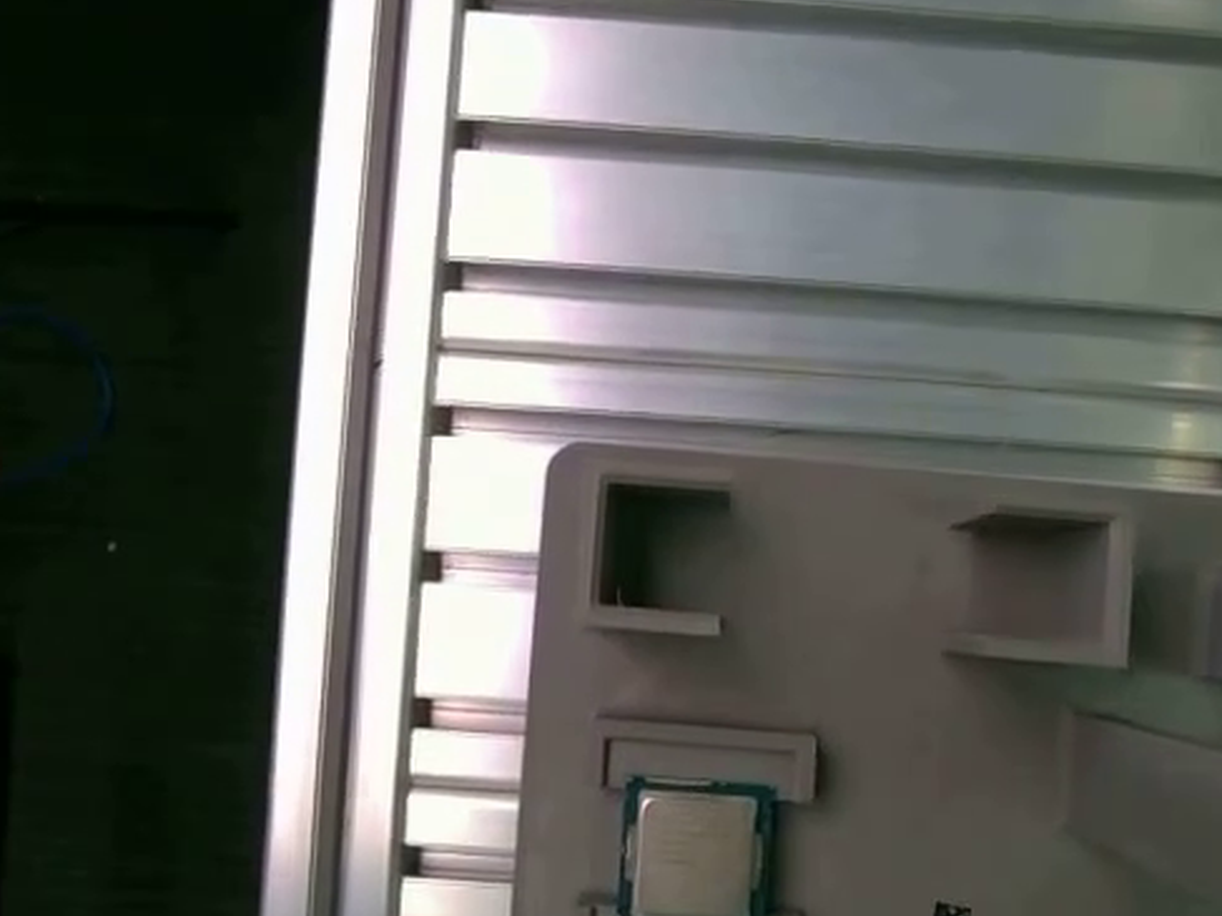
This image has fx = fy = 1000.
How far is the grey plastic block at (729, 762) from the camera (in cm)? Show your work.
Actual size ≈ 5.5 cm
Opposite edges: (599, 753), (814, 768)
Size in pixels = √((814 - 599)² + (768 - 753)²) = 216 px
Depth = focal length · actual size / size in pixels = 1000 · 5.5 / 216 = 25.5 cm
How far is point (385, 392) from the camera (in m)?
0.273
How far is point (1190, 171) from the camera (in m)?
0.276
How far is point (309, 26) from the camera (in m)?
1.146
